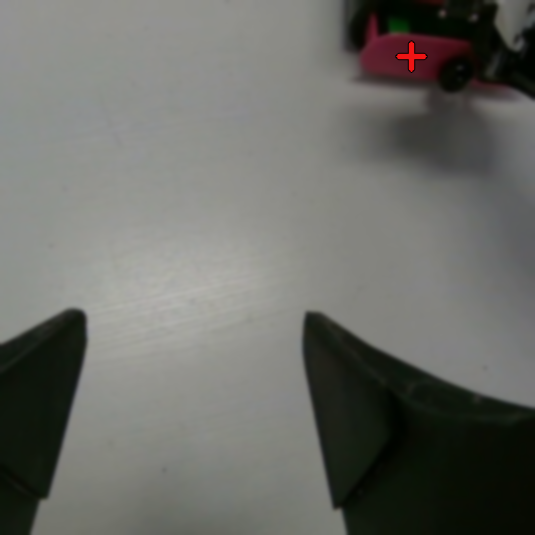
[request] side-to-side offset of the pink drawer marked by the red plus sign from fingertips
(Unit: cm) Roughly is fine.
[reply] Close to 19 cm right.
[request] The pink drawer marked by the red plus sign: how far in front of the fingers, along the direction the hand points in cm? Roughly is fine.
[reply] 32 cm more.
